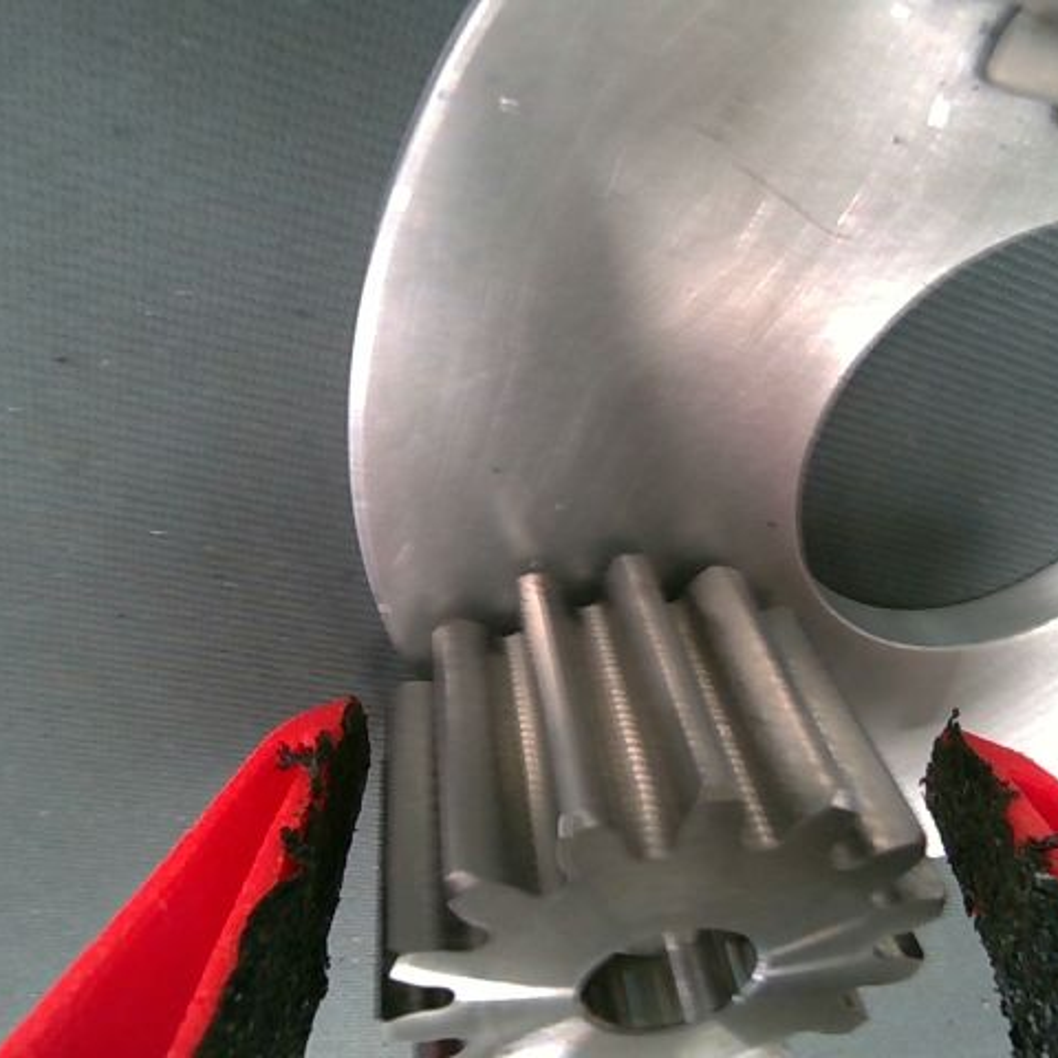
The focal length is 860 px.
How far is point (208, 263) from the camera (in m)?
0.07
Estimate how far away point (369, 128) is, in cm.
6.8
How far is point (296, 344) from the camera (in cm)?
7.6
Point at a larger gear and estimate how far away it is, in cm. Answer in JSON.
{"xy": [655, 836], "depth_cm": 6.9}
